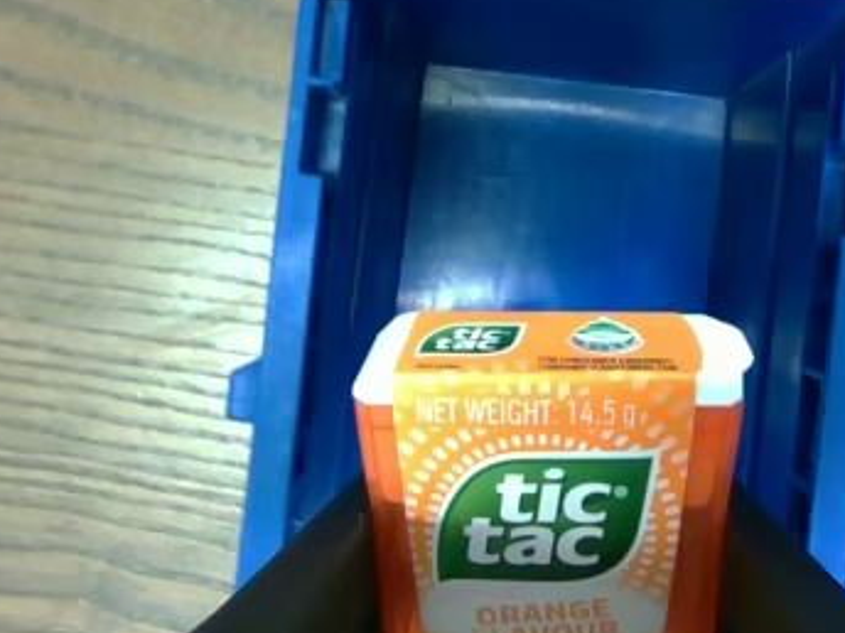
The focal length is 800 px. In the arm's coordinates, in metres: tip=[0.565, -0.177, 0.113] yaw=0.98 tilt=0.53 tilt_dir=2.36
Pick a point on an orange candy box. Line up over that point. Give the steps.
Orange candy box: at (551, 499)
Going straight down, the gripper lands at: (534, 524)
Error right in the image ≈ 0.000 m
Error up in the image ≈ 0.009 m
Image right, in the arm's axes = (cos(yaw), sin(yaw)) = (cos(0.98), sin(0.98)) = (0.557, 0.830)
Image up, in the arm's axes = (-sin(yaw), cos(yaw)) = (-0.830, 0.557)
Move = error right * image right + error up * image up = 0.000 * (0.557, 0.830) + 0.009 * (-0.830, 0.557) = (-0.007, 0.005) m
Target = tip + move = (0.565, -0.177) + (-0.007, 0.005) = (0.558, -0.172) m
Distance to move = sqrt((-0.007)^2 + 0.005^2) = 0.009 m
Lined up to begin with (within 0.02 m)? 0.009 < 0.02, so yes
